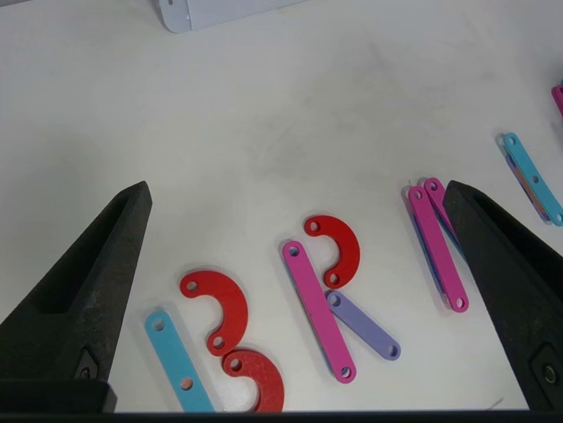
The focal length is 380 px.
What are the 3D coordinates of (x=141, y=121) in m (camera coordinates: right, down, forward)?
(-0.125, -0.080, 0.332)

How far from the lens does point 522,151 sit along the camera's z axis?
434 millimetres

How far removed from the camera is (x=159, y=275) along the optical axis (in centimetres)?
31.0

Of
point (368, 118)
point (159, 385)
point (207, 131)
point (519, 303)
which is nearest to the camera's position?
point (519, 303)

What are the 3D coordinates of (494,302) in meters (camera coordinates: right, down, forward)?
(0.057, 0.024, 0.104)

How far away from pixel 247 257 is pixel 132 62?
8.17 inches

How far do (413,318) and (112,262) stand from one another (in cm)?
33.4

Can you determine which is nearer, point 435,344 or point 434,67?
point 435,344

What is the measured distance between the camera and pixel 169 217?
32.2 cm

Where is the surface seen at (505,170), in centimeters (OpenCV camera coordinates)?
(25.4, -4.6, 43.4)

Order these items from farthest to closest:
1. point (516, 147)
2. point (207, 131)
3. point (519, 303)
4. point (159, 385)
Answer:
point (516, 147) → point (207, 131) → point (159, 385) → point (519, 303)

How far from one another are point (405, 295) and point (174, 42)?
33.0 centimetres

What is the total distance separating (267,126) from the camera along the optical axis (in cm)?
36.5

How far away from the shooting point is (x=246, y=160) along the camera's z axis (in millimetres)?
351

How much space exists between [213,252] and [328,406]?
166mm

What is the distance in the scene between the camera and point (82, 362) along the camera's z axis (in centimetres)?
7.6

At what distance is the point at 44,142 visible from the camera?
1.006 ft

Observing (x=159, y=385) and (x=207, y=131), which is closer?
(x=159, y=385)

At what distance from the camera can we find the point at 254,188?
348 mm

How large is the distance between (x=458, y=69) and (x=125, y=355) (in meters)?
0.460

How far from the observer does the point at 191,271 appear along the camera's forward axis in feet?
1.041

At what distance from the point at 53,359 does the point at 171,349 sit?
0.241 m
